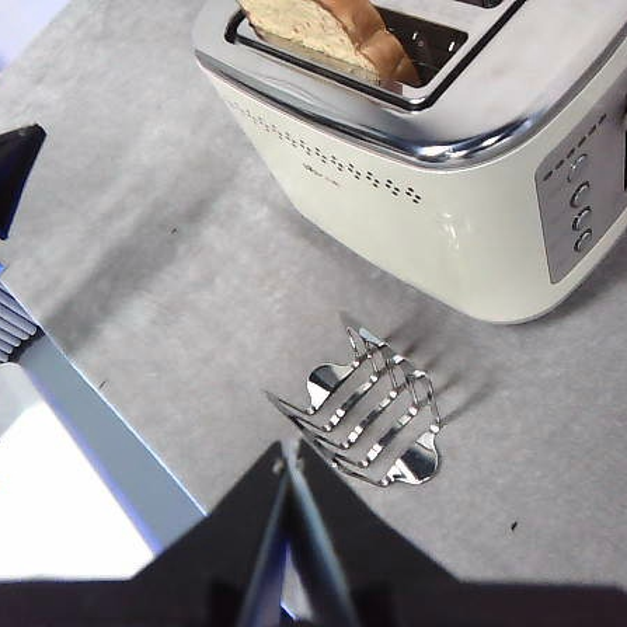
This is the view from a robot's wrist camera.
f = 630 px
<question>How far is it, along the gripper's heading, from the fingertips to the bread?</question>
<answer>Approximately 23.8 centimeters.</answer>
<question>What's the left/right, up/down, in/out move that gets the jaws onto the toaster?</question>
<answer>Head 8.9 centimeters to the right, 3.3 centimeters up and 18.5 centimeters forward.</answer>
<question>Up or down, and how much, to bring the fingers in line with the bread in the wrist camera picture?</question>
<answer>Looks like 9.7 centimeters up.</answer>
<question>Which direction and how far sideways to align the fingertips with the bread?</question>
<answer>2.5 centimeters to the right.</answer>
